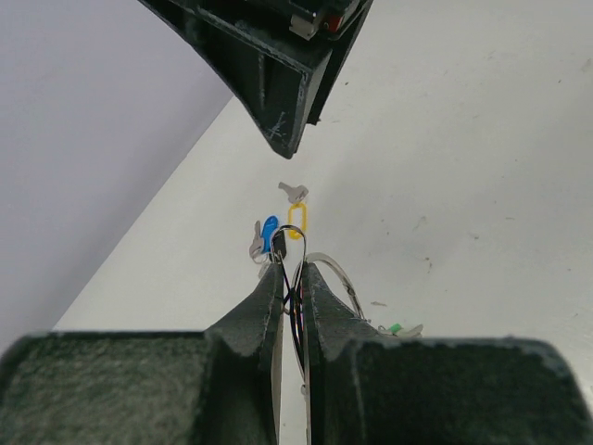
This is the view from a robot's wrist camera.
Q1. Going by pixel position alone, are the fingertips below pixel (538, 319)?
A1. no

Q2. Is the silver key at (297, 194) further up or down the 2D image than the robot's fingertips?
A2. up

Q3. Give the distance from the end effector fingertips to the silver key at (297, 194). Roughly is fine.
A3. 12 inches

